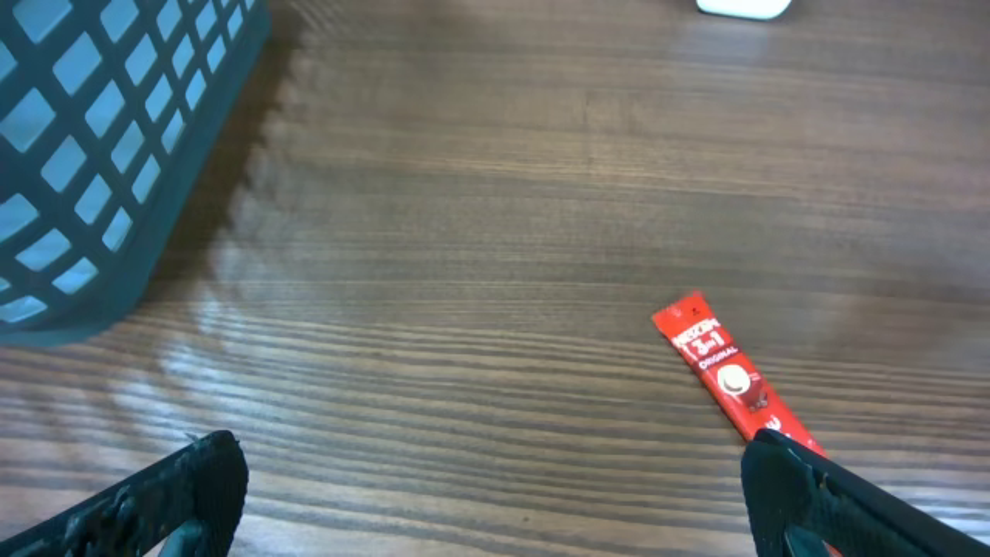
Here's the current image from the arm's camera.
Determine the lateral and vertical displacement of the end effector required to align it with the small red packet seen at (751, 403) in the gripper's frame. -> 13.4 cm right and 10.1 cm down
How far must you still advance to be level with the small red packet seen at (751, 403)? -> 13.6 cm
